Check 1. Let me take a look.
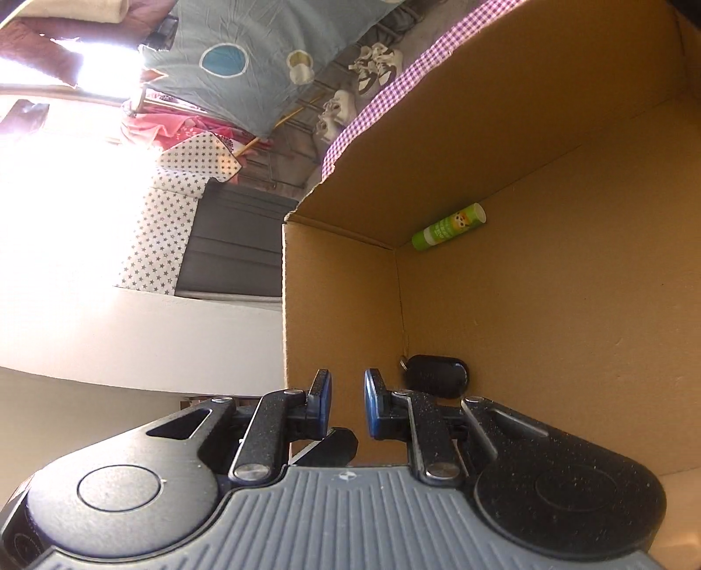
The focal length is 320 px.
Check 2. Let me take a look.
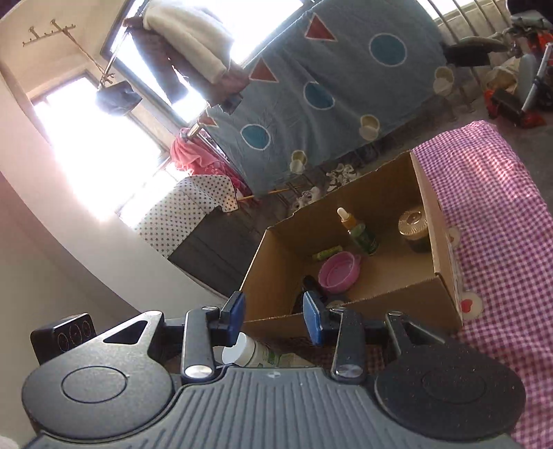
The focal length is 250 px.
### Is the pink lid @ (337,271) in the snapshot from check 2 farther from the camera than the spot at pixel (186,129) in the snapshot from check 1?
no

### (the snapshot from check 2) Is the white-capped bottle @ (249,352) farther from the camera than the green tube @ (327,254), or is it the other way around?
the green tube

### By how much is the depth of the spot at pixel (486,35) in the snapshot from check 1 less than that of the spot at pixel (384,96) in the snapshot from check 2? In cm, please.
110.3 cm

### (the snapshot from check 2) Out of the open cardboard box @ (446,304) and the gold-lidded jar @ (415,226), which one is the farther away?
the gold-lidded jar

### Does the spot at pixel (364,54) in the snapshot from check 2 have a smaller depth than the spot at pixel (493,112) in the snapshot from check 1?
no

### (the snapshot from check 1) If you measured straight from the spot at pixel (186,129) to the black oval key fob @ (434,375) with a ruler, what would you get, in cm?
166.5 cm

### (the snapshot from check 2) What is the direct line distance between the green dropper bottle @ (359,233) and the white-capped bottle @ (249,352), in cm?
22.5 cm

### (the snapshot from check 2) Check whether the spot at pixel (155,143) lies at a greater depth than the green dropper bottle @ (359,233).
yes

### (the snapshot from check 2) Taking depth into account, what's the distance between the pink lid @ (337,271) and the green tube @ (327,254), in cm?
5.3 cm

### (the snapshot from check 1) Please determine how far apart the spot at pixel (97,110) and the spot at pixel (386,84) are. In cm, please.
167.9 cm

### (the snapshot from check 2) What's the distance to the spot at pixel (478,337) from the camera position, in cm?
18.2 cm

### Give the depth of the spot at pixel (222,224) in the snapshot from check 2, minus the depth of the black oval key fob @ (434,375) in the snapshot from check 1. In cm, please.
118.7 cm

